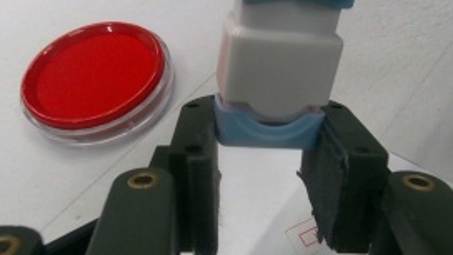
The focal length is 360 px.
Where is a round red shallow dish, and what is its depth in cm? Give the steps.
Position in the image: (97, 80)
Edge pixels: (22, 81), (170, 81)
Size in pixels = 170 - 22 = 148 px
Physical size ~ 7.7 cm
Depth = focal length * physical size / size in pixels = 360 * 7.7 / 148 = 18.7 cm
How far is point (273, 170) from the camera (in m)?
0.16
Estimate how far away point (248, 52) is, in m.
0.08
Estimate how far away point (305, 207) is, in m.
0.15
